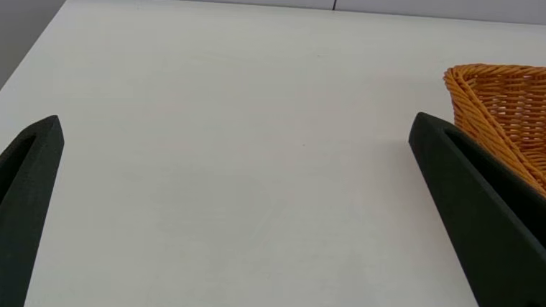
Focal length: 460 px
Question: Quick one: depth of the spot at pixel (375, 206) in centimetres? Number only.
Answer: 42

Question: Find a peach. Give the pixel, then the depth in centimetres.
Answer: Not visible.

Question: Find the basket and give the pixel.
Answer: (526, 98)

